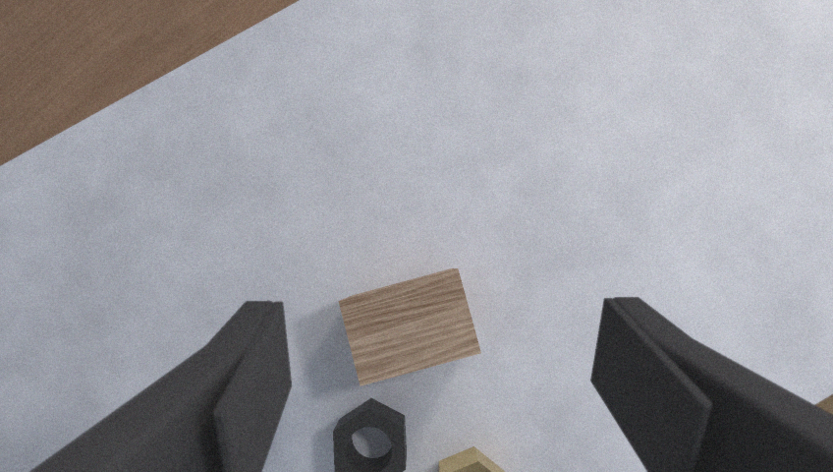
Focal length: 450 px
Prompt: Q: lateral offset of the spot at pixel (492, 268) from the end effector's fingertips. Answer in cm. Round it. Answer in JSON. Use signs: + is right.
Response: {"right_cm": 4}

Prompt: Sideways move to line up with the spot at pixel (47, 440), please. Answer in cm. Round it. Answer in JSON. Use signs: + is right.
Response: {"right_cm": -22}

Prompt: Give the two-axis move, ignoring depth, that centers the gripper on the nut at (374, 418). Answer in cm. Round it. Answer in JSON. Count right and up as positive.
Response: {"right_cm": -3, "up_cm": -12}

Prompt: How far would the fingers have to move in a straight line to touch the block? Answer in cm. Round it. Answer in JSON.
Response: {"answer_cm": 12}

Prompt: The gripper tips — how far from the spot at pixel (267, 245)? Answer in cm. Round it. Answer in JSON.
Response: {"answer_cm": 19}

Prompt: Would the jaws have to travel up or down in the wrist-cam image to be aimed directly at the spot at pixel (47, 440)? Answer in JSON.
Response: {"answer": "down"}

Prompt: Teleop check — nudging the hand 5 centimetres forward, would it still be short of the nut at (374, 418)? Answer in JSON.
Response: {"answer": true}

